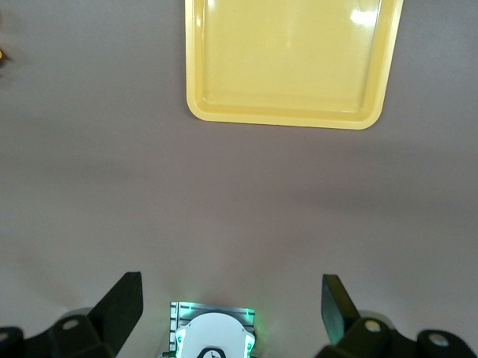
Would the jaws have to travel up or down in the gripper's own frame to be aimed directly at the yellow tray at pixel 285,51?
Shift up.
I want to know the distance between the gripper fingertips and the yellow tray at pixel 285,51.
My estimate: 44.1 cm.
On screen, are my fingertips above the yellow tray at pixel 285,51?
No.
